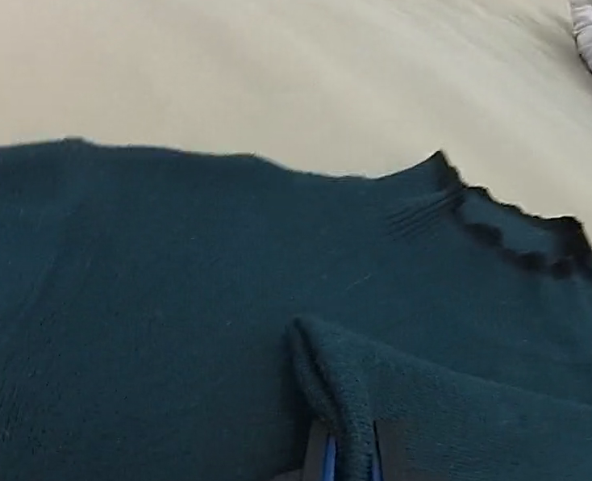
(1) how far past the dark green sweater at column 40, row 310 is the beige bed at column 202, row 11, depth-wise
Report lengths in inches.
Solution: Approx. 6.2 inches
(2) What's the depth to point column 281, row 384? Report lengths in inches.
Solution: Approx. 5.3 inches
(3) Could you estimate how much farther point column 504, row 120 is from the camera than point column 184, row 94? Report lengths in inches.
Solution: Approx. 4.5 inches
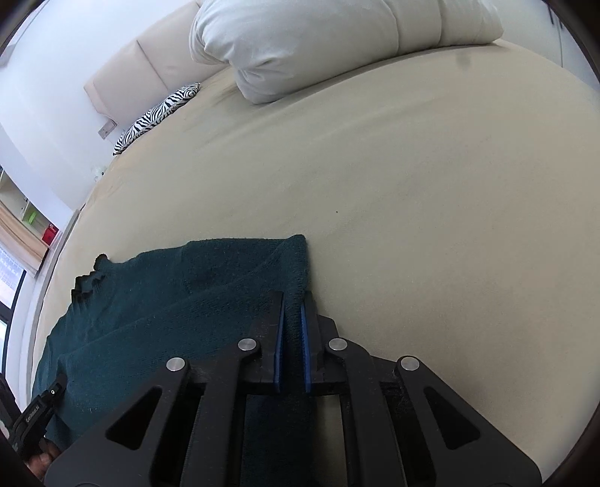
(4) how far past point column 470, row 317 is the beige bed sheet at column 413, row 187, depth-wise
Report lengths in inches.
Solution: Approx. 1.8 inches
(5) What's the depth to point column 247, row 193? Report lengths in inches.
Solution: Approx. 6.9 inches
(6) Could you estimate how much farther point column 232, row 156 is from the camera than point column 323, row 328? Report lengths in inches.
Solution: Approx. 5.2 inches
